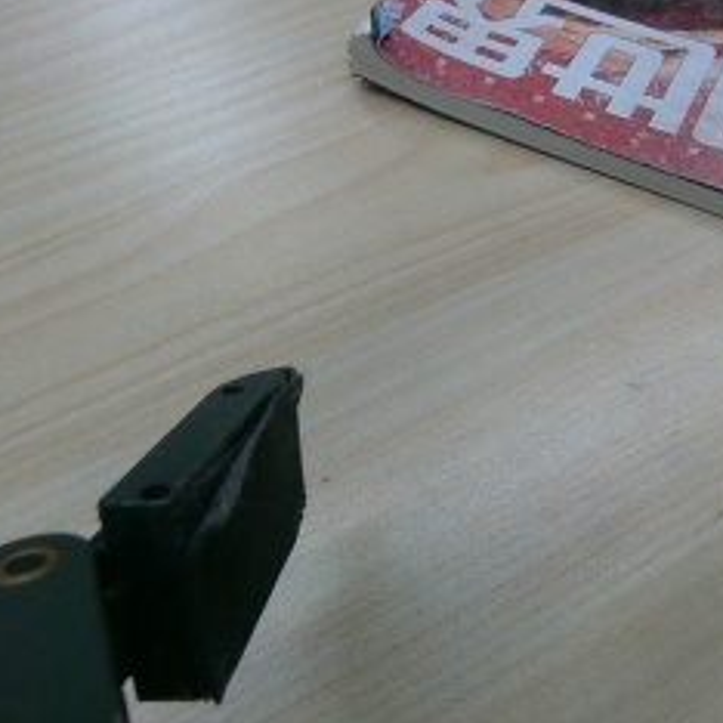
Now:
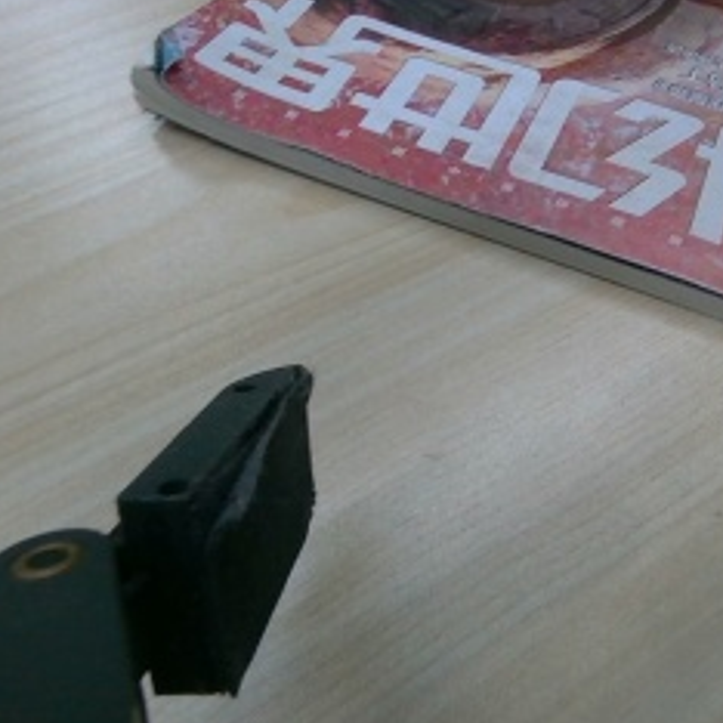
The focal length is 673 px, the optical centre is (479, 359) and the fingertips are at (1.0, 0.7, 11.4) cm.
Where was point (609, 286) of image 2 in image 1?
out of view
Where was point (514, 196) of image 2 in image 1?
[700, 159]
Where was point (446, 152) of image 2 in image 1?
[633, 118]
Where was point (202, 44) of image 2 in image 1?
[406, 16]
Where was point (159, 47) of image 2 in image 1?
[374, 17]
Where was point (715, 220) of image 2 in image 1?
out of view
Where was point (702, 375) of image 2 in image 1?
out of view
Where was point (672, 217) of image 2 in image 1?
out of view
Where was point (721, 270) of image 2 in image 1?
out of view
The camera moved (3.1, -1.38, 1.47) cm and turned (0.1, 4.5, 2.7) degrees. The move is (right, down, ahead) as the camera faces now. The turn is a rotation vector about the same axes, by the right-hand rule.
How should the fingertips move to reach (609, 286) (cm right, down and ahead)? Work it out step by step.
In image 1: out of view, so can't triangulate
Depth ≈ 15.3 cm
Right of the camera = (x - centre x) · depth / focal length = (609 - 479) · 15.3 / 673 = 3.0 cm
Down from the camera = (y - centre y) · depth / focal length = (286 - 359) · 15.3 / 673 = -1.7 cm
From the fingertips = (right, down, depth) - fingertips = (3.0, -1.7, 15.3) - (1.0, 0.7, 11.4) = (2.0, -2.4, 3.9) cm
Would the fingertips close on that exact spot? no
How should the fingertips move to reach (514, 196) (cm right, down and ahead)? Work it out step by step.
In image 1: (700, 159)
Lens distortion: small
Corrected for the turn = (700, 159) rotated by (-0.1, -4.5, -2.7) degrees = (633, 156)
Shift in x = 633 - 514 = 119 px
Pixels from centre = 633 - 479 = 154 px
Depth = (focal length · move right - pixels from centre · move ahead) / shift = (673 · 3.1 - 154 · 1.47) / 119 = (2086.3 - 226.38) / 119 = 1859.92 / 119 = 15.6 cm
Right of the camera = (x - centre x) · depth / focal length = (514 - 479) · 15.6 / 673 = 0.8 cm
Down from the camera = (y - centre y) · depth / focal length = (196 - 359) · 15.6 / 673 = -3.8 cm
From the fingertips = (right, down, depth) - fingertips = (0.8, -3.8, 15.6) - (1.0, 0.7, 11.4) = (-0.2, -4.5, 4.2) cm
Would the fingertips close on that exact spot? no
